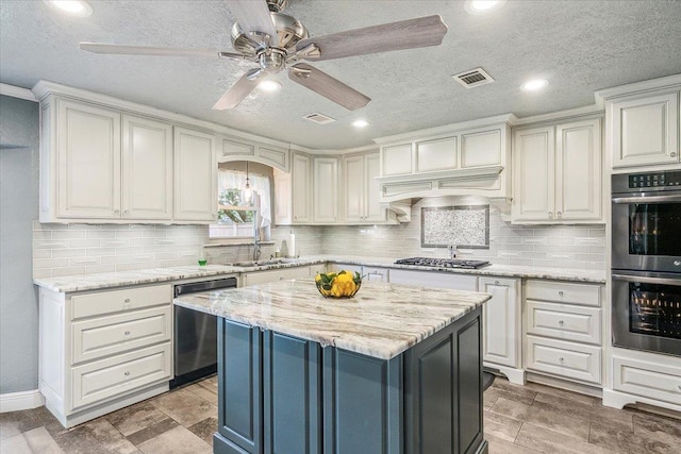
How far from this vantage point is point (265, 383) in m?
1.91

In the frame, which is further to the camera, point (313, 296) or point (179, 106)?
point (179, 106)

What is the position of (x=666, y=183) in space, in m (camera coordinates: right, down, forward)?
(2.38, -0.32, 2.63)

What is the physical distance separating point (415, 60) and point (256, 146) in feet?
8.25

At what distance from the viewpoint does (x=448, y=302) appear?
6.60ft

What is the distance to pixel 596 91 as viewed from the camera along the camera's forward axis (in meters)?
2.90

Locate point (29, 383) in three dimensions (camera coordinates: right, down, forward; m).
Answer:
(-2.49, 1.25, 2.88)

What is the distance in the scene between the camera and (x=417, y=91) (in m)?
2.93

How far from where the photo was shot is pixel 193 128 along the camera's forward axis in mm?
3676

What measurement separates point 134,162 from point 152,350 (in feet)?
5.41

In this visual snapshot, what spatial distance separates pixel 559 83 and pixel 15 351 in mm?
4745

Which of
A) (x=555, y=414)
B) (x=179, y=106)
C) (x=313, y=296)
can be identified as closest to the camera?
(x=313, y=296)

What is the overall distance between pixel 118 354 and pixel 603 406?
384 cm

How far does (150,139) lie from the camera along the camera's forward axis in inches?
132

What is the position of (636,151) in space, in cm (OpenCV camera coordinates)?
(228, -58, 276)

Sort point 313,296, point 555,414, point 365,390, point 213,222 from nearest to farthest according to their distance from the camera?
point 365,390
point 313,296
point 555,414
point 213,222

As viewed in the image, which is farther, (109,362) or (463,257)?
(463,257)

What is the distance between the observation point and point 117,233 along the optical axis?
3377 mm

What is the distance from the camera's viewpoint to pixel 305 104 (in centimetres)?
324

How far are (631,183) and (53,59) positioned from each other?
4197mm

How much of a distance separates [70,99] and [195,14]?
5.54 feet

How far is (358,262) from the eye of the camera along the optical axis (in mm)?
4449
